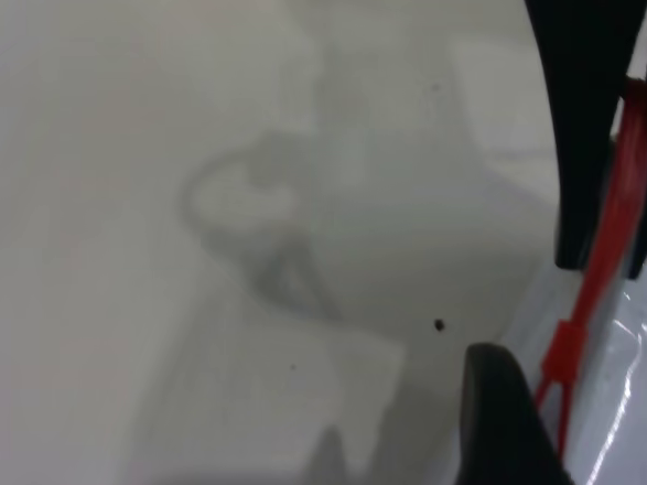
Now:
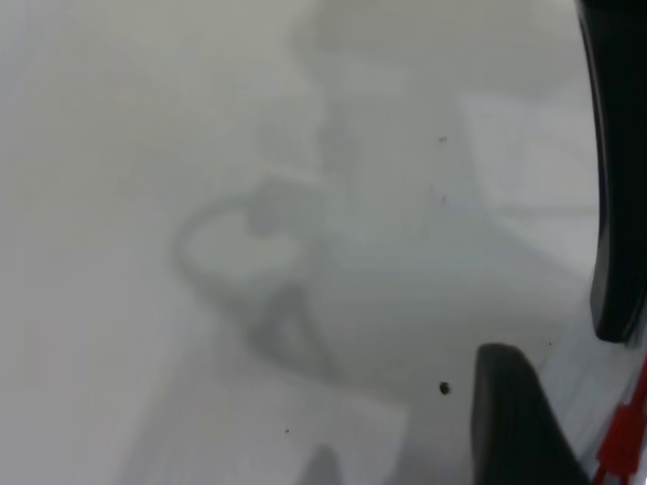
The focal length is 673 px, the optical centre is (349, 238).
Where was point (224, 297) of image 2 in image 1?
[229, 248]
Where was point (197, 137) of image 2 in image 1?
[197, 97]
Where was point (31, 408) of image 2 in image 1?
[58, 355]
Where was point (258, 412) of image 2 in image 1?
[265, 353]
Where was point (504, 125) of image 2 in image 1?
[494, 71]
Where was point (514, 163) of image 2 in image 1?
[504, 109]
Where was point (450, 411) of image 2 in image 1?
[444, 346]
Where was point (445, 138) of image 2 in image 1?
[437, 87]
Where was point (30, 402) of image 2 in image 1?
[56, 350]
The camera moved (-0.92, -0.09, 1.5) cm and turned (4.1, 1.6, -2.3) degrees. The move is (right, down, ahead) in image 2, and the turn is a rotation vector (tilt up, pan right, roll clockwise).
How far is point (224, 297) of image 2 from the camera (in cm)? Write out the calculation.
In image 1: (229, 248)
Lens distortion: small
Corrected for the turn = (229, 248) rotated by (-4.1, -1.6, 2.3) degrees = (208, 291)
Disparity in x = 208 − 224 = -16 px
Pixels from centre = 208 − 349 = -141 px
Depth = (focal length × move right − pixels from centre × move ahead) / disparity = (673 × (-0.92) − (-141) × 1.5) / (-16) = (-619.16 − (-211.5)) / (-16) = -407.66 / (-16) = 25.5 cm
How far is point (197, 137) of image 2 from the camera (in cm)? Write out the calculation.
In image 1: (197, 97)
Lens distortion: small
Corrected for the turn = (197, 97) rotated by (-4.1, -1.6, 2.3) degrees = (184, 140)
Disparity in x = 184 − 197 = -13 px
Pixels from centre = 184 − 349 = -165 px
Depth = (focal length × move right − pixels from centre × move ahead) / disparity = (673 × (-0.92) − (-165) × 1.5) / (-13) = (-619.16 − (-247.5)) / (-13) = -371.66 / (-13) = 28.6 cm
